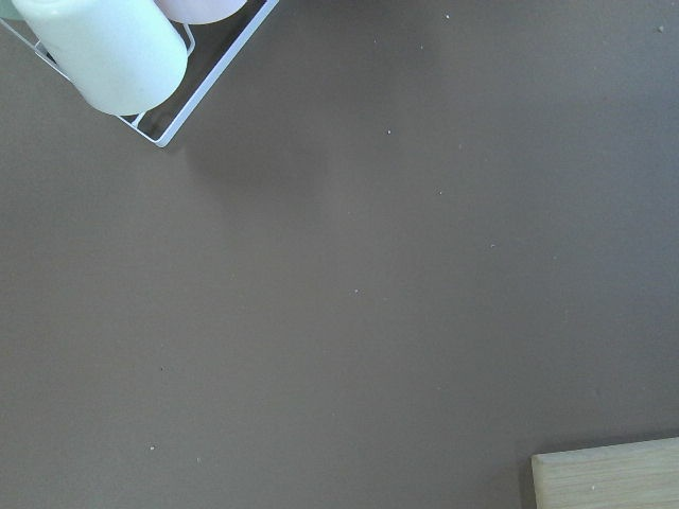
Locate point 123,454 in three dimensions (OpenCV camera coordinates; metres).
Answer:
(-0.170, 0.155, 0.388)

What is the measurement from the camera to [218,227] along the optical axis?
1.313 ft

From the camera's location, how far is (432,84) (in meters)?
0.41

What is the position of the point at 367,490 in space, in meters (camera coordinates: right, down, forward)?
(0.022, 0.183, 0.388)

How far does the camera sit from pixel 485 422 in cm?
39.2

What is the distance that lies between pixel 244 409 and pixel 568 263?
0.936ft

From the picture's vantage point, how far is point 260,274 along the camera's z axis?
0.40 meters

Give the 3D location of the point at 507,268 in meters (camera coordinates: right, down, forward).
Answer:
(0.136, 0.009, 0.400)

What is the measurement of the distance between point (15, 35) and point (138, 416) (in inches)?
12.97

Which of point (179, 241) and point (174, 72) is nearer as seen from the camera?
point (174, 72)

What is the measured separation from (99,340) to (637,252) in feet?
1.44

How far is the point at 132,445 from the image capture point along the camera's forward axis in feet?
1.27

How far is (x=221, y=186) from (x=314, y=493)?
10.08 inches

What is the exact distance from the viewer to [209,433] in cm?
38.9

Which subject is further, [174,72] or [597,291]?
[597,291]

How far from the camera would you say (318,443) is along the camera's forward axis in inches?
15.34

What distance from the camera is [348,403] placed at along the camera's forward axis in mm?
392

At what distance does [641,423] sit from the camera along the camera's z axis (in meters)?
0.39

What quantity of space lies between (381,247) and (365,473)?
179 mm

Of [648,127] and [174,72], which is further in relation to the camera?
[648,127]

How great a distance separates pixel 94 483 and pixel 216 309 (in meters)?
0.17
